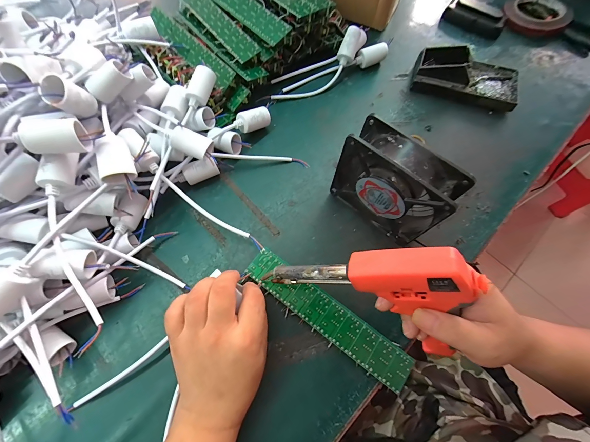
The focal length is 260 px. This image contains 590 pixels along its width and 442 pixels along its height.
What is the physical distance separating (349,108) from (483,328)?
0.343 metres

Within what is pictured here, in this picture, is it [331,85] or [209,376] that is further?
[331,85]

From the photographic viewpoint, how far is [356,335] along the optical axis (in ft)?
0.916

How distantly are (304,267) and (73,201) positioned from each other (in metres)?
0.249

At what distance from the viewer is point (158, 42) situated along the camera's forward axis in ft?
1.245

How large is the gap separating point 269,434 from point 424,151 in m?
0.313

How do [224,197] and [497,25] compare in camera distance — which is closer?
[224,197]

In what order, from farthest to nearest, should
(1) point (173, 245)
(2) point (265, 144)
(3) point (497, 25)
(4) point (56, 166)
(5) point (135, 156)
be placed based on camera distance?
(3) point (497, 25) → (2) point (265, 144) → (1) point (173, 245) → (5) point (135, 156) → (4) point (56, 166)

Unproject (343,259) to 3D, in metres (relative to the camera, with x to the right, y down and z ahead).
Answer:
(0.062, 0.048, 0.327)

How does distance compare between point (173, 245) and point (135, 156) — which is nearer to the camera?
point (135, 156)

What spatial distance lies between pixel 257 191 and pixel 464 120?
0.343 meters

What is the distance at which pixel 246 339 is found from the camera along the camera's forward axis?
0.743 feet

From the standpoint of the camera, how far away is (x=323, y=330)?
0.280 metres

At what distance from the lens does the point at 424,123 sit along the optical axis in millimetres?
406

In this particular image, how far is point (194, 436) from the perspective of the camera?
214mm

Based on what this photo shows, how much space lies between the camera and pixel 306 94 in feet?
1.387

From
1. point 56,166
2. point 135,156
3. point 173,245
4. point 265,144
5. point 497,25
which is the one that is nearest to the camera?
point 56,166

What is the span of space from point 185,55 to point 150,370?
0.433 metres

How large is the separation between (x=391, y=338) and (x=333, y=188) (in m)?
0.194

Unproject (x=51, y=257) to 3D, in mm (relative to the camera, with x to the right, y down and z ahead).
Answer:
(-223, 34, 237)

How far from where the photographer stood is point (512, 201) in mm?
356

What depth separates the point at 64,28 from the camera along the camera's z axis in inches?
15.13

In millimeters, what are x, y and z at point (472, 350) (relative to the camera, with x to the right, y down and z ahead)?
(138, 100, 201)
